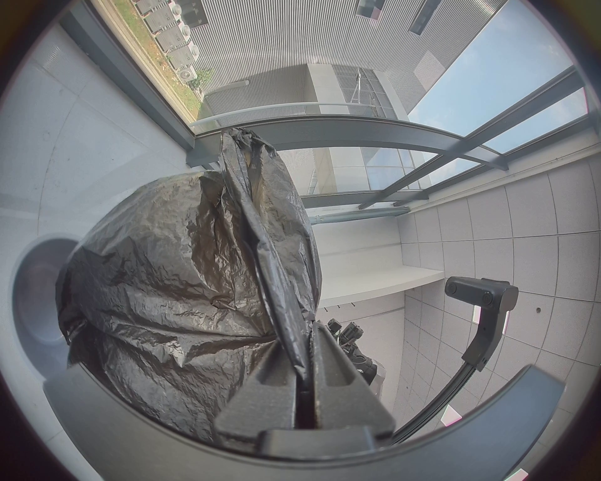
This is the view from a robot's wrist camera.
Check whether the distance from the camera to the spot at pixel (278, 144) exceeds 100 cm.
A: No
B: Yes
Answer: A
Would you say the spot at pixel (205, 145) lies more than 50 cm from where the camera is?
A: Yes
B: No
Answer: A
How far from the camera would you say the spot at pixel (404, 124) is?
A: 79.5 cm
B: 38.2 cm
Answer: A
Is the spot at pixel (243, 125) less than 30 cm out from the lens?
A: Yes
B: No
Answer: B
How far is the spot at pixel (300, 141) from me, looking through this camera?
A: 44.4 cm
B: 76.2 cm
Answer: B
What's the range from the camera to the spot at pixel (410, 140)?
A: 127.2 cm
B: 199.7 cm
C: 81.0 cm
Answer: C
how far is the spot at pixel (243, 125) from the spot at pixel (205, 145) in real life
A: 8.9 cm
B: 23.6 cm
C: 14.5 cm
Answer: B
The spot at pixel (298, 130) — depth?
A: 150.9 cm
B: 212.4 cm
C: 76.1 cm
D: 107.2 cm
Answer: C
